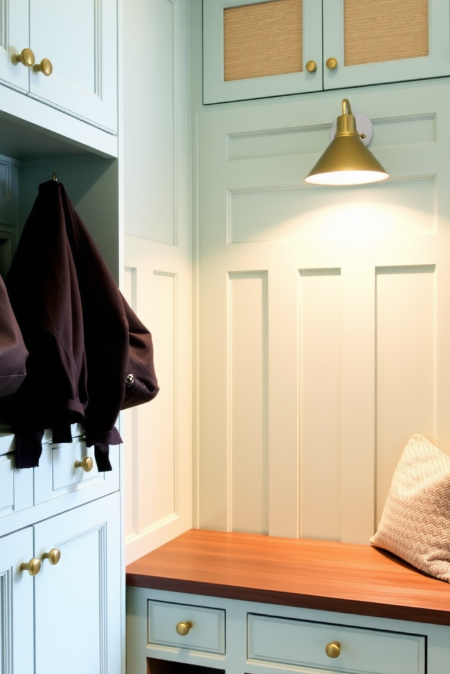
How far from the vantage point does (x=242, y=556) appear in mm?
2456

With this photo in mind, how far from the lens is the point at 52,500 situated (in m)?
1.80

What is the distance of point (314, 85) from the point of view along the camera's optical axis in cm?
270

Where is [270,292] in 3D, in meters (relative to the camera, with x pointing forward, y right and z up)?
(2.73, 0.15, 0.14)

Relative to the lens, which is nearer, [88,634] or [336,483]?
[88,634]

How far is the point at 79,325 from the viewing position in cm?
181

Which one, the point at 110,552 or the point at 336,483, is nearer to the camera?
the point at 110,552

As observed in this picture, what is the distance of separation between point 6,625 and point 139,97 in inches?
61.4

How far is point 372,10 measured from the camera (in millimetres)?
2650

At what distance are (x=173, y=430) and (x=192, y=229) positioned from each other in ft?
2.23

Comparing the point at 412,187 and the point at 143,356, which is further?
the point at 412,187

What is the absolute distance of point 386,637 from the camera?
2044 mm

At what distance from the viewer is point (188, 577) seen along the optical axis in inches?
87.3

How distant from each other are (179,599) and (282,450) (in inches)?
26.9

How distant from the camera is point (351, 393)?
2641 millimetres

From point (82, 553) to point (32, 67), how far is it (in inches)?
42.4

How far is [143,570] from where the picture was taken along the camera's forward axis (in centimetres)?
227

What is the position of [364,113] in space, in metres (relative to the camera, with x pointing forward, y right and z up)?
(2.64, 0.43, 0.69)

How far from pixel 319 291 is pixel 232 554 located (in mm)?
871

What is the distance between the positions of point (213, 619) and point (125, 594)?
25 centimetres

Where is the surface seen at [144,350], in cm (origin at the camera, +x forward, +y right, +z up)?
(205, -20, -3)
